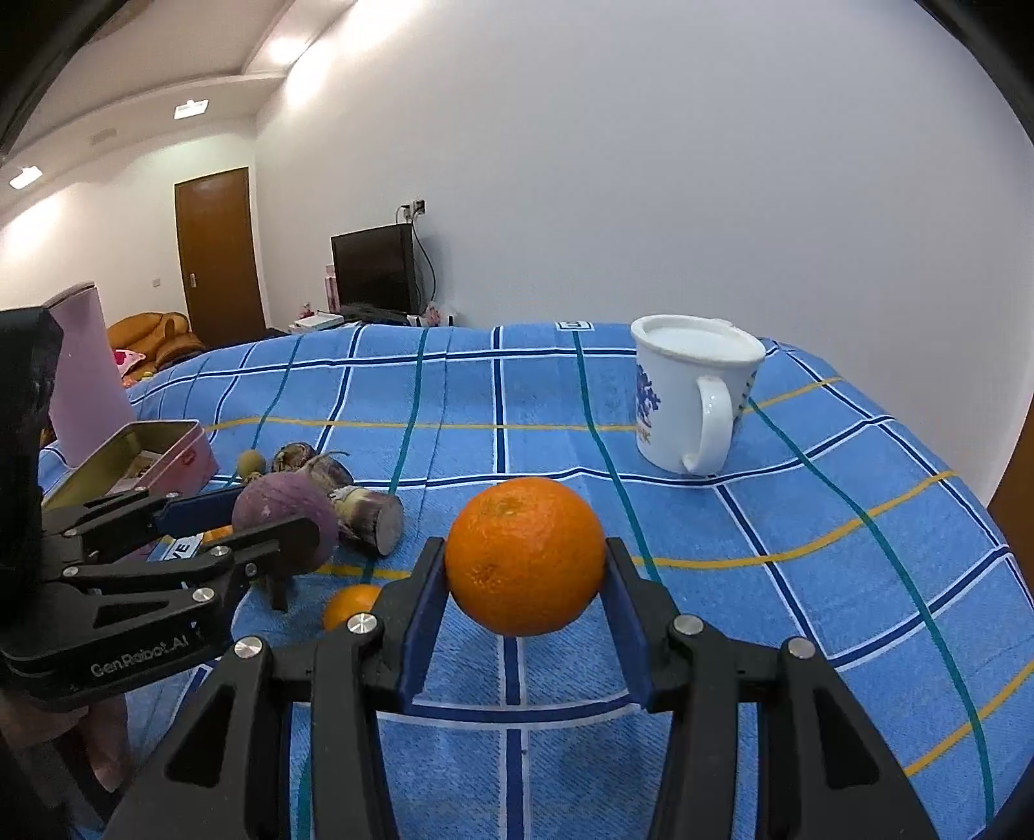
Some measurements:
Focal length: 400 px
Prompt: Looking at a see-through print of this image from behind, is the white mug to the left or right of the orange seen at (525,549)?
Response: left

Prompt: For a person standing where the camera is and facing the same way, which hand, left or right, is farther from the white mug?
Response: left

Prompt: Would a student be correct in claiming the camera is closer to the white mug than to the orange seen at (525,549)?
Response: no

Prompt: A curtain is lowered over the photo from its top edge. Which of the orange seen at (525,549) or the white mug gets covered first?
Response: the white mug

Prompt: Compared with the orange seen at (525,549), does the white mug have more room between it and the photo's bottom edge?
Response: yes

Prompt: If a flash went off at the camera, which object would its light reach first, the orange seen at (525,549) or the white mug?
Response: the orange

